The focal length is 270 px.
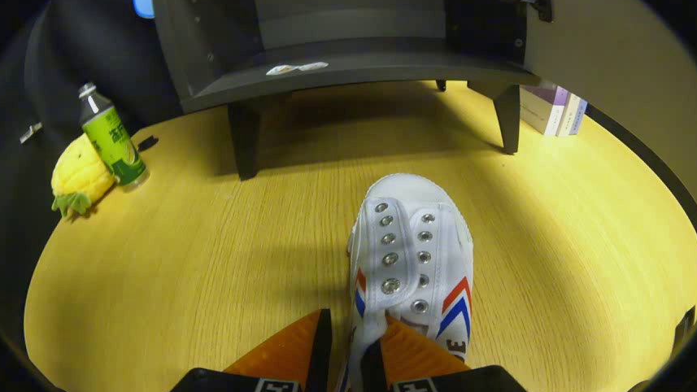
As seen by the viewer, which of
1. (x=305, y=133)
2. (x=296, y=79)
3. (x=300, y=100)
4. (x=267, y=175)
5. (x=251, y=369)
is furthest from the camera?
(x=300, y=100)

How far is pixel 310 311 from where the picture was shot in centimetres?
17.4

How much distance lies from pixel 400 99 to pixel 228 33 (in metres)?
0.29

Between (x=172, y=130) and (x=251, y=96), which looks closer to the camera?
(x=251, y=96)

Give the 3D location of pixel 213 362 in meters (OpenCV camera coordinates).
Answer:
(-0.102, 0.141, 0.142)

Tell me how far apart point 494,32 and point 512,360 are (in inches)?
15.88

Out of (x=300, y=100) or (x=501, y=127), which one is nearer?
(x=501, y=127)

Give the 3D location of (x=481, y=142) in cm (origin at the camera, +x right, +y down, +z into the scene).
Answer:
(17.1, -8.0, 30.9)

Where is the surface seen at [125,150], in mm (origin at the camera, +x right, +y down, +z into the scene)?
(-325, -79, 282)

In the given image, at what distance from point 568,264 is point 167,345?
35.9 centimetres

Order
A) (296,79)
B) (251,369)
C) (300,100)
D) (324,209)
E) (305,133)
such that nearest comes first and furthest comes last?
(251,369)
(296,79)
(324,209)
(305,133)
(300,100)

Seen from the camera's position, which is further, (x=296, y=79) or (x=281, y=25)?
(x=281, y=25)

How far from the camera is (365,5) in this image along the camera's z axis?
1.156 feet

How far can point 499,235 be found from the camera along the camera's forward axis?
207 millimetres

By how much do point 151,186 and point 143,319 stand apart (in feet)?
0.74

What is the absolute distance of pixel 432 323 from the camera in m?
0.11

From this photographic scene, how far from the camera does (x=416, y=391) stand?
0.191ft

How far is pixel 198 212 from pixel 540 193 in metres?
0.38

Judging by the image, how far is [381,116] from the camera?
0.37 metres

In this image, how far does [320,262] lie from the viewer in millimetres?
206

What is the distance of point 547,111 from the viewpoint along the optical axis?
305mm

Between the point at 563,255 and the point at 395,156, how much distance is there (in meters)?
0.22

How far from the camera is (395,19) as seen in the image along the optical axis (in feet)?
1.23
